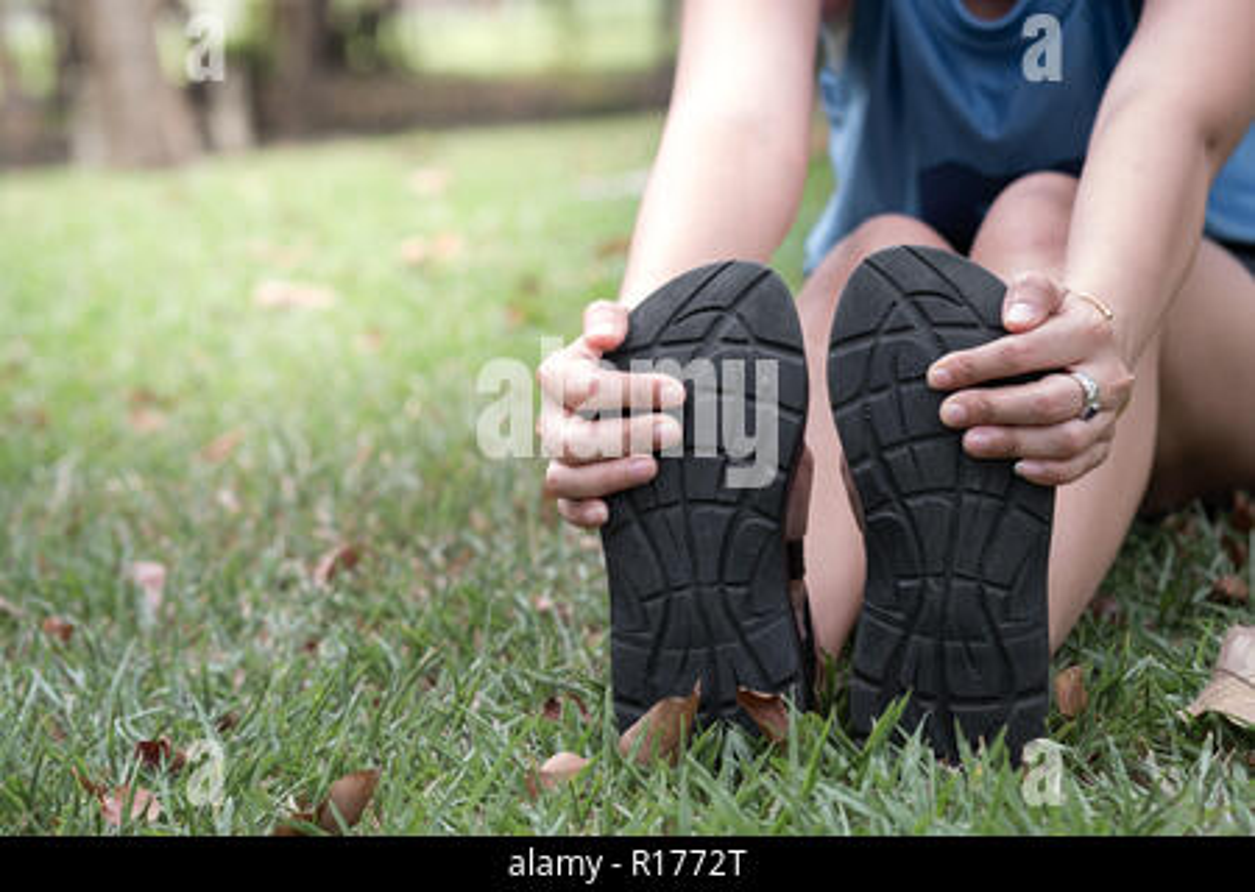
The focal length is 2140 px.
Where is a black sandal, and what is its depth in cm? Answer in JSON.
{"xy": [935, 517], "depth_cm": 105.2}
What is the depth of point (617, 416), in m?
1.065
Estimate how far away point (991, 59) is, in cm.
136.2
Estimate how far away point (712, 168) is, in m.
1.231
